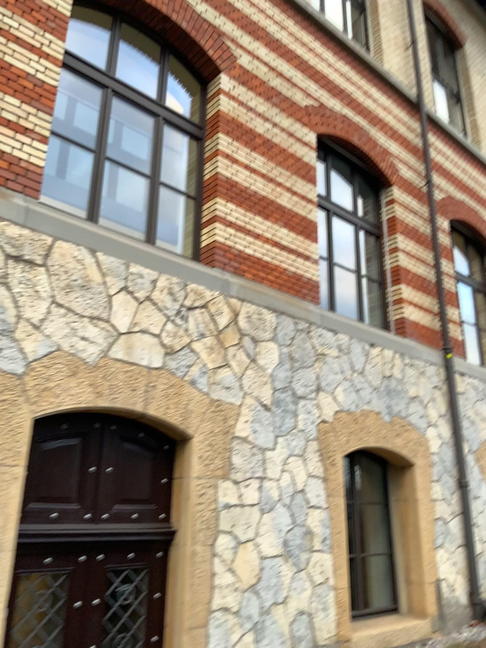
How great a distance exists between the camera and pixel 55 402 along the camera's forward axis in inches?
146

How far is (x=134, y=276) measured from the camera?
4.40 m

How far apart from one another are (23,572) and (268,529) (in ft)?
6.69

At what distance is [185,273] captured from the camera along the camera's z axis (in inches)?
189

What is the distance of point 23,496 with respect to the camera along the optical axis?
11.8ft

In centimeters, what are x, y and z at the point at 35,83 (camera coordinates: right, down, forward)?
(-167, -189, 435)

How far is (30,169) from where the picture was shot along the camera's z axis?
418cm

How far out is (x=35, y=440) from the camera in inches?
149

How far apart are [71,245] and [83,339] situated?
0.72 metres

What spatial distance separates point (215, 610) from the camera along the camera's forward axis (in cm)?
414

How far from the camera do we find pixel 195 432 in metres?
4.45

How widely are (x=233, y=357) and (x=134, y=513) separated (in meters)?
1.57

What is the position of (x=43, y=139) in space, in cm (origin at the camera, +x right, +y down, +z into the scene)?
(-159, -142, 430)

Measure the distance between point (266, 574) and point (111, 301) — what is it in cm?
263

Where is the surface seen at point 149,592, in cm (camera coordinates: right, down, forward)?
(-71, 211, 412)

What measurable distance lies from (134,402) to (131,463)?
21.3 inches

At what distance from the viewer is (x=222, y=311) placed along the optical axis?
16.3 feet
